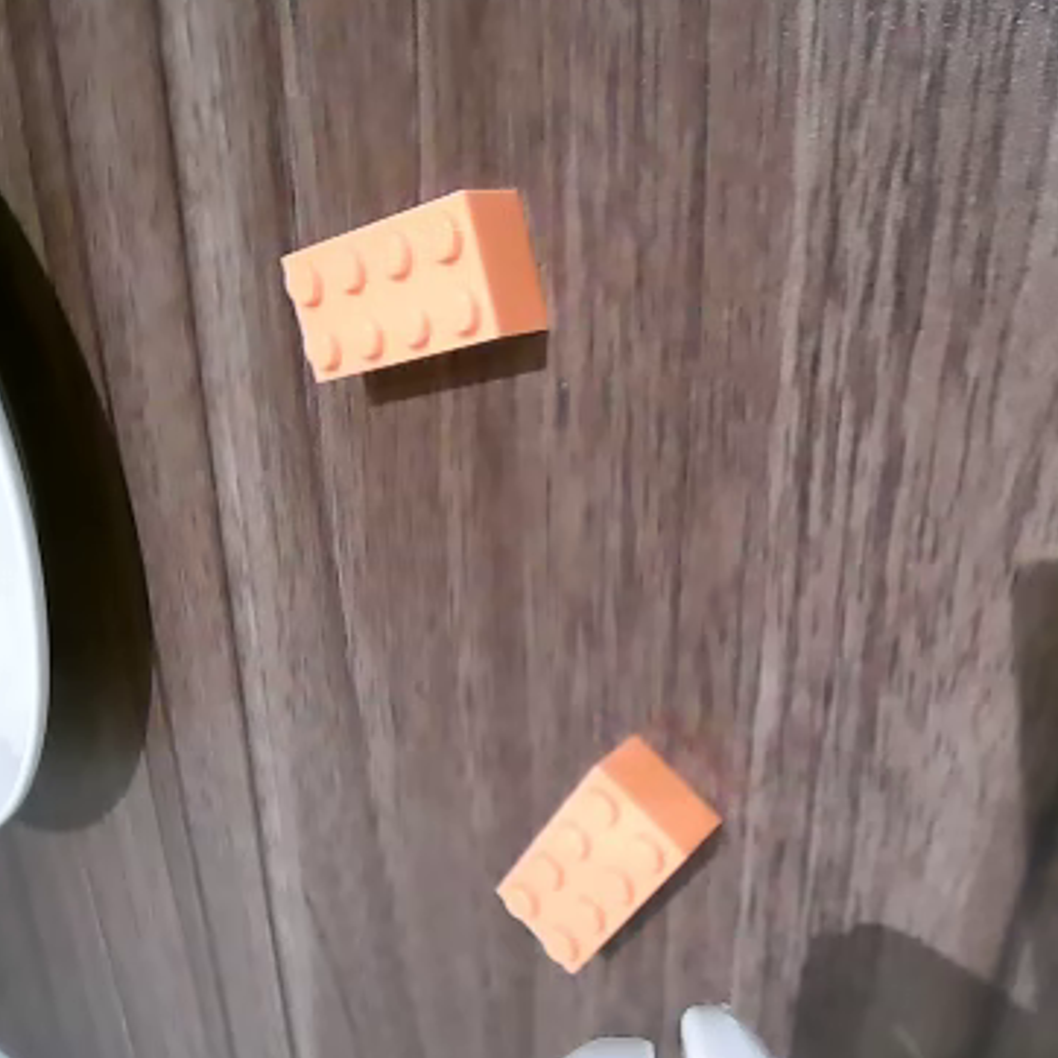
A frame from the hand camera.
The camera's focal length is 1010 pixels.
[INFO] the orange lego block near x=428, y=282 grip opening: 1.6 cm.
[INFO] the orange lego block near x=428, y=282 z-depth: 12.1 cm.
